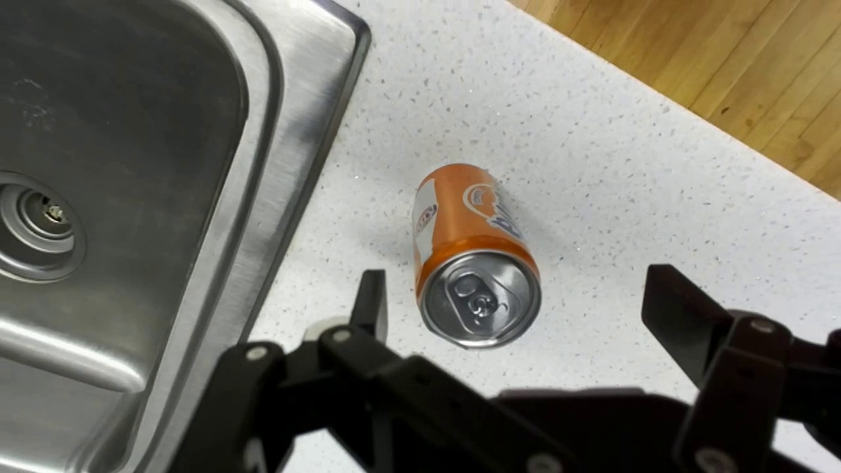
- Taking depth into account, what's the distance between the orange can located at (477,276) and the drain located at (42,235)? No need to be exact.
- Approximately 49 centimeters
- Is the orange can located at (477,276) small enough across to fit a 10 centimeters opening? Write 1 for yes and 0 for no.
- 1
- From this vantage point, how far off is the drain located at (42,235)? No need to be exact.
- Approximately 48 centimeters
